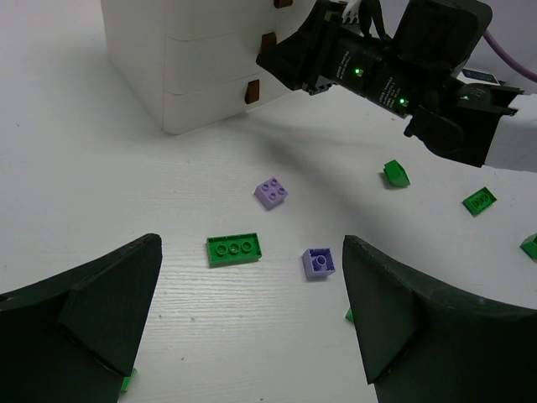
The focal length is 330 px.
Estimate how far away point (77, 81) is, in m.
0.47
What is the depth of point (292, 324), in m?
0.39
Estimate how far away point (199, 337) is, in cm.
35.3
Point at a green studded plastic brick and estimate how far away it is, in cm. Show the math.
Pixel: (232, 249)
Edge pixels: (208, 252), (259, 246)
Size in the image = √((259 - 208)² + (252 - 246)²) = 51 px
Real size ≈ 6.4 cm
Depth = focal length × real size / size in the image = 330 × 6.4 / 51 = 41.4 cm
